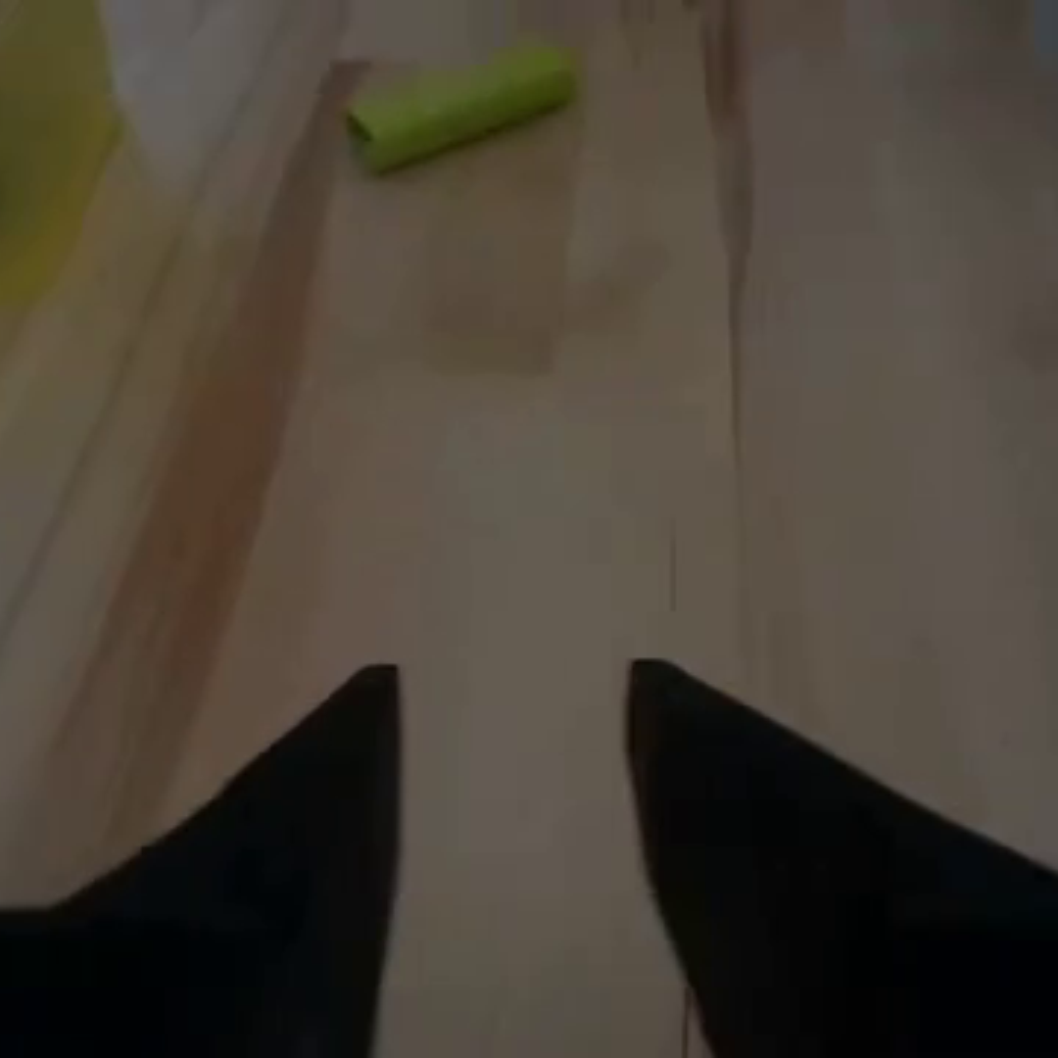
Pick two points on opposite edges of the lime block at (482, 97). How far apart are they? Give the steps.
Physical span ≈ 7.9 cm
Edges: (354, 140), (577, 66)
Apparent span = √((577 - 354)² + (140 - 66)²) = 235 px
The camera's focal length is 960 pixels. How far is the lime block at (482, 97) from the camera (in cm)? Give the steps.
Distance = focal length · physical span / apparent span = 960 · 7.9 / 235 = 32.3 cm
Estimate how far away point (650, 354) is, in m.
0.249
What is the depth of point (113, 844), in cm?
18.5
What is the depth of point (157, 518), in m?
0.229
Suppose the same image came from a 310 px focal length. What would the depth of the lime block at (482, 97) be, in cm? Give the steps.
Distance = focal length · physical span / apparent span = 310 · 7.9 / 235 = 10.4 cm
